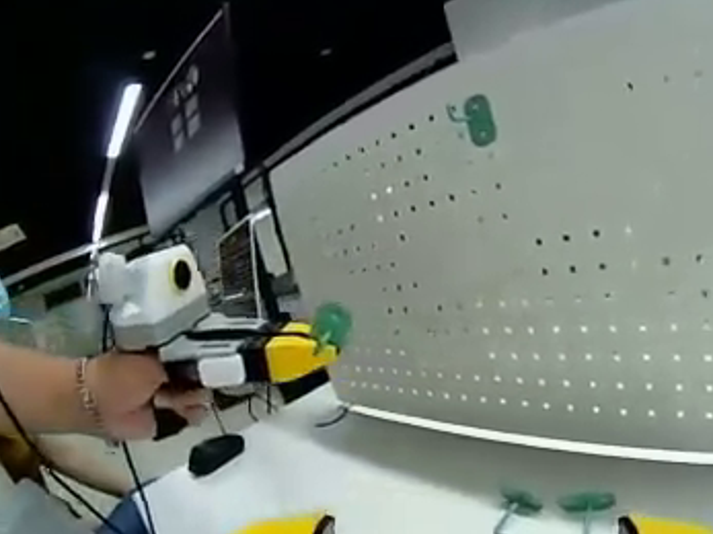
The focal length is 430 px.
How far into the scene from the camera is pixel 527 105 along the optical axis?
0.306 m

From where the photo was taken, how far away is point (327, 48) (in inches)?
130.88

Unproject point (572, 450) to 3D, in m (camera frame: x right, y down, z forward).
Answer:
(0.200, 0.176, 0.349)

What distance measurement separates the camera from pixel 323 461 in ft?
1.647

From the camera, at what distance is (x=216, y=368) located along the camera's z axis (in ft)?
0.933

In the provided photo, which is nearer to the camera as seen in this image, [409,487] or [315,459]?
[409,487]

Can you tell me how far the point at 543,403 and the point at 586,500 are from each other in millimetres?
111

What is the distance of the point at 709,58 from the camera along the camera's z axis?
0.188m

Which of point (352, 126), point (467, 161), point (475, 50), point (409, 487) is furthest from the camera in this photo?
point (475, 50)

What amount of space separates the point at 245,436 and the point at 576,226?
0.592 meters

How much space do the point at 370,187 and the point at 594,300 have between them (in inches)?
10.34

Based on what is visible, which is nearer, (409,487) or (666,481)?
(666,481)

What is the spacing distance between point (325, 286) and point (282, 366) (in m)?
0.305

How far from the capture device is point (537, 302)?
344 millimetres

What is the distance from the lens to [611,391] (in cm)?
30.5

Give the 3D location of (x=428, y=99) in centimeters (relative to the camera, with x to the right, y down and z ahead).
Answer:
(5.9, -15.6, 37.9)

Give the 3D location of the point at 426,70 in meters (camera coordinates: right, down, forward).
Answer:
(0.543, -1.807, 3.670)

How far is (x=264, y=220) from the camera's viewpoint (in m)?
6.124

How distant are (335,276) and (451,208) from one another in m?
0.215

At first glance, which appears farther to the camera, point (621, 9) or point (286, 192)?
point (286, 192)

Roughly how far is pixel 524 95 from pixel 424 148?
11.6cm

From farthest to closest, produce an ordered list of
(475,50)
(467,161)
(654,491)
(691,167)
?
(475,50) → (467,161) → (654,491) → (691,167)

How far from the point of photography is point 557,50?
10.72 inches
